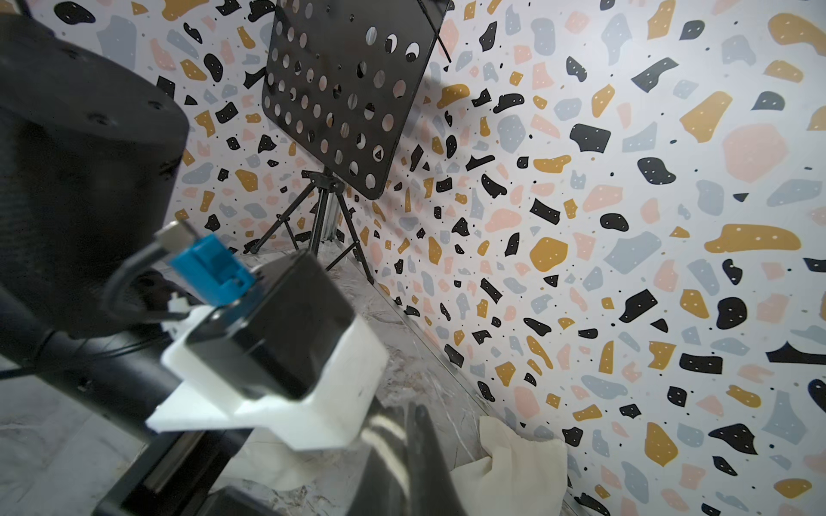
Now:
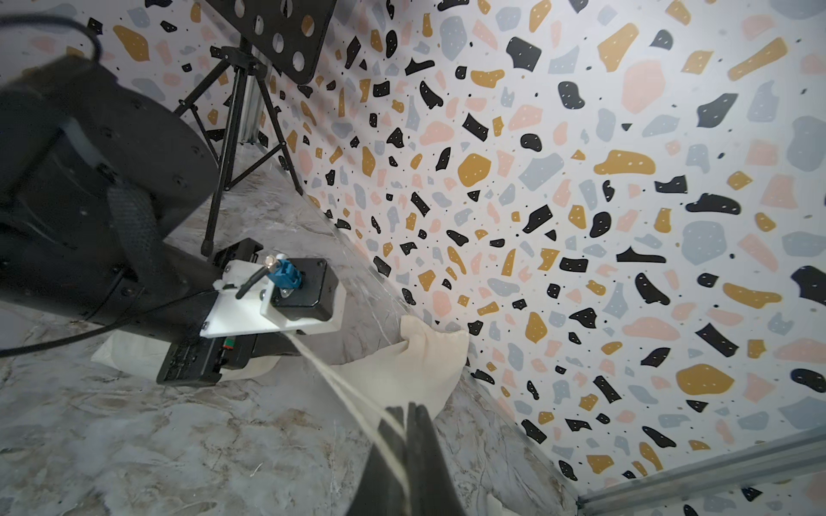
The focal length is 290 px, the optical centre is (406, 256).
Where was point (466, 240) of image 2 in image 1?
[548, 329]
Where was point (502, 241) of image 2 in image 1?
[594, 332]
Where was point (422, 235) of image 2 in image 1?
[496, 323]
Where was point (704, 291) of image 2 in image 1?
out of view
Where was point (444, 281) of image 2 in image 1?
[527, 376]
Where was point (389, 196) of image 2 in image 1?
[457, 283]
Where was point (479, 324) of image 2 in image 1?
[577, 432]
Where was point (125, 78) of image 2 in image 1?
[239, 206]
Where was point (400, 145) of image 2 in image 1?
[466, 233]
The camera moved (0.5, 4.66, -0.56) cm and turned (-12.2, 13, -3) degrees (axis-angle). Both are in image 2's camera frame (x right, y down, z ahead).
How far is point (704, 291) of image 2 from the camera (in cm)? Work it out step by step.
Same point in image 1: out of view, so can't triangulate
Depth ≈ 43.3 cm
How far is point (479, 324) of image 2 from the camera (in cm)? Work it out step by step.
Same point in image 1: (577, 432)
Lens distortion: small, but non-square pixels can throw off triangulation
Depth ≈ 64.1 cm
